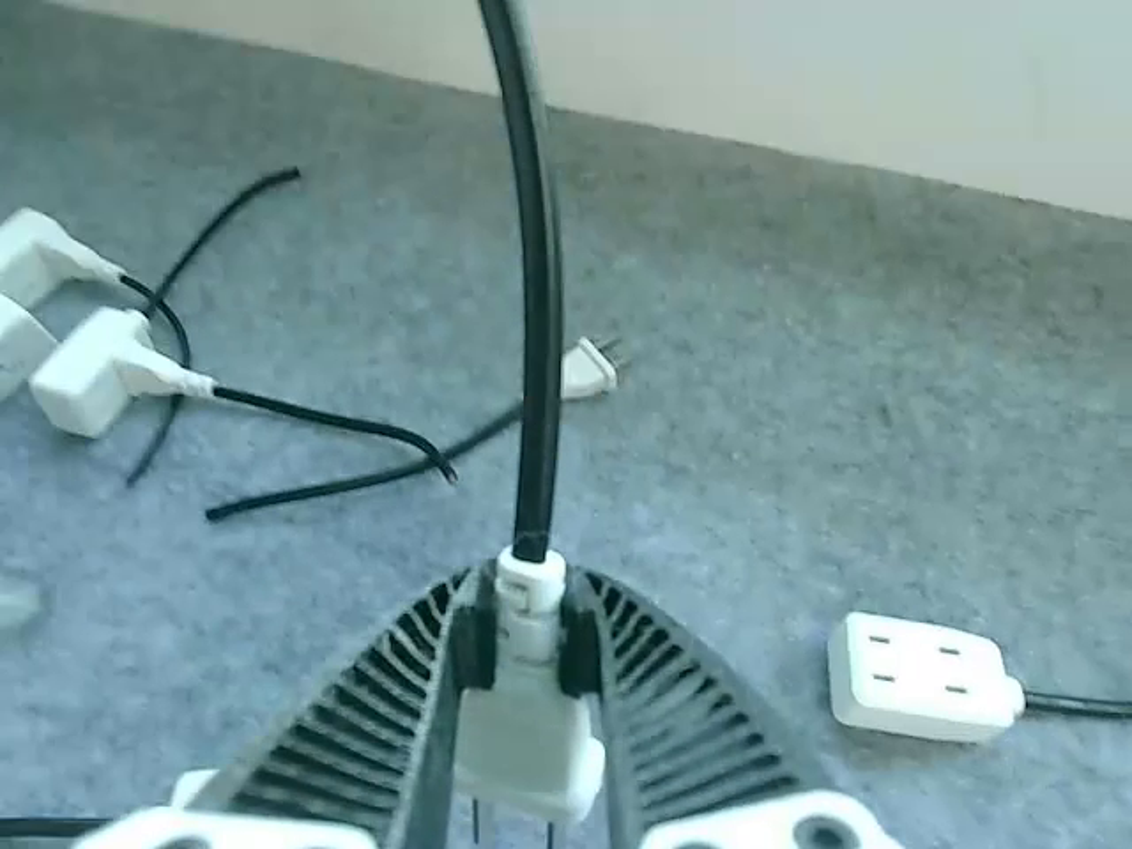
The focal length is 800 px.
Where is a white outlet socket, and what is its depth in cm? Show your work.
Pixel: (920, 676)
Endpoints: (917, 735), (934, 625)
Apparent span = sqrt((934 - 917)**2 + (735 - 625)**2) = 111 px
Real span ~ 3.3 cm
Depth = focal length * real span / apparent span = 800 * 3.3 / 111 = 23.8 cm
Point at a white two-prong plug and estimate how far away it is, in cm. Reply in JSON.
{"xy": [526, 717], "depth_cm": 12.7}
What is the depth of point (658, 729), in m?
0.092
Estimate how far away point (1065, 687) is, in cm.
25.4
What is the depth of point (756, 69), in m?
0.417
